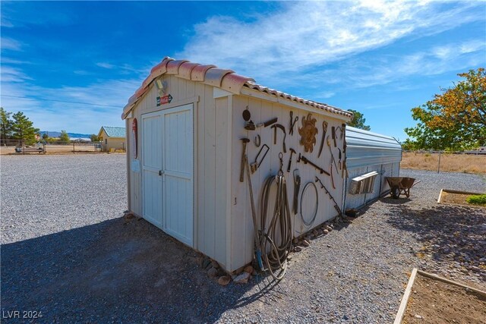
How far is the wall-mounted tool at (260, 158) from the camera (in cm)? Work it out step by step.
Edge pixels: (267, 145), (251, 172)
True size across the view ≈ 41.4 cm
Size in the image = sqrt((267 - 251)^2 + (172 - 145)^2) = 31 px
Focal length ≈ 220 px
Distance from the camera = focal length * true size / size in the image = 220 * 41.4 / 31 = 293.8 cm
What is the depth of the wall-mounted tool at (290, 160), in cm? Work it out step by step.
Edge pixels: (292, 148), (289, 172)
True size across the view ≈ 38.1 cm
Size in the image = sqrt((292 - 289)^2 + (172 - 148)^2) = 24 px
Distance from the camera = focal length * true size / size in the image = 220 * 38.1 / 24 = 349.2 cm
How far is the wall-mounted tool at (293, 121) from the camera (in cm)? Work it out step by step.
Edge pixels: (292, 111), (291, 135)
True size across the view ≈ 36.9 cm
Size in the image = sqrt((292 - 291)^2 + (135 - 111)^2) = 24 px
Distance from the camera = focal length * true size / size in the image = 220 * 36.9 / 24 = 338.2 cm
